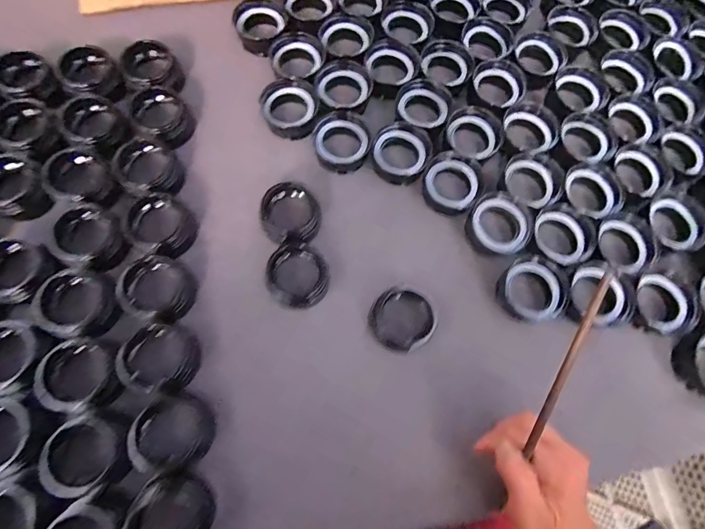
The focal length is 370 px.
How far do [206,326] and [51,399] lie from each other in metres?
0.14

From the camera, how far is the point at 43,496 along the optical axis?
0.32 metres

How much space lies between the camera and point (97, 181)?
0.42 metres

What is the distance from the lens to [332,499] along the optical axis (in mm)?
354

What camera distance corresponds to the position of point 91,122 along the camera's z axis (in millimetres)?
437

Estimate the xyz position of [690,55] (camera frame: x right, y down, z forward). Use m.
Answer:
(0.450, -0.279, 0.497)

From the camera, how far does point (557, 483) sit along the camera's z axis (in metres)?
0.29

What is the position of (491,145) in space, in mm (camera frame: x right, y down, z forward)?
(166, -143, 445)

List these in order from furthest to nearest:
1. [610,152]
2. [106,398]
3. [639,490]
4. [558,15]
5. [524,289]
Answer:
[639,490], [558,15], [610,152], [524,289], [106,398]

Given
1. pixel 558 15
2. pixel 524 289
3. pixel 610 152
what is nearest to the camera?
pixel 524 289

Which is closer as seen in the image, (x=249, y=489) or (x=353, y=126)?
(x=249, y=489)

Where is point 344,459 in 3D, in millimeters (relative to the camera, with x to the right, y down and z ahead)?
(-8, 193, 368)

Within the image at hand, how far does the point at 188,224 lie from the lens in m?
0.41

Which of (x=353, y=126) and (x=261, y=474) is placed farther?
(x=353, y=126)

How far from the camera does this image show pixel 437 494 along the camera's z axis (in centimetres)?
35.5

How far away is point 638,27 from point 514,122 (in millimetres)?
236

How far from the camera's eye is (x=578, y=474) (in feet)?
0.96

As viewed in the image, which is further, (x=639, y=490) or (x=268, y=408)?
(x=639, y=490)

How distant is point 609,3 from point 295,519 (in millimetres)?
741

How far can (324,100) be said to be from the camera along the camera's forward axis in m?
0.44

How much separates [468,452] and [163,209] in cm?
39.8

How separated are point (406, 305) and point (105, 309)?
299 millimetres

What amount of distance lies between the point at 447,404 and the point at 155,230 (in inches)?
13.95
